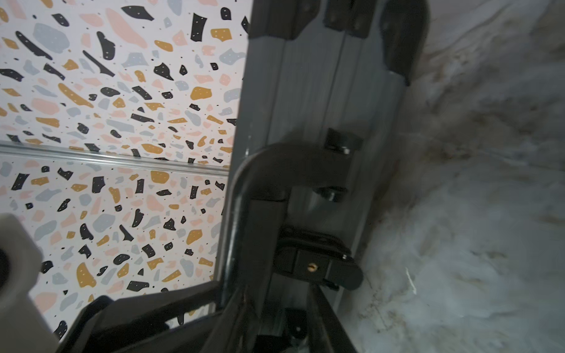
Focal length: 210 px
Q: Can you tell how far the surface at (519, 124) is from the camera (cm)?
A: 12.1
Q: Can you tell how far the surface at (287, 321) is from the camera (cm)?
A: 13.8
Q: Can you tell how far the surface at (124, 311) is from the camera (cm)?
A: 10.5
Q: Can you tell how far the surface at (487, 193) is from the camera (cm)?
A: 13.1
Q: Can you tell how far the surface at (494, 247) is from the camera (cm)?
A: 12.6
Q: Can you tell how far the surface at (504, 217) is from the camera (cm)?
A: 12.3
Q: For this image, determine the depth of the surface at (196, 59). [cm]
A: 47.0
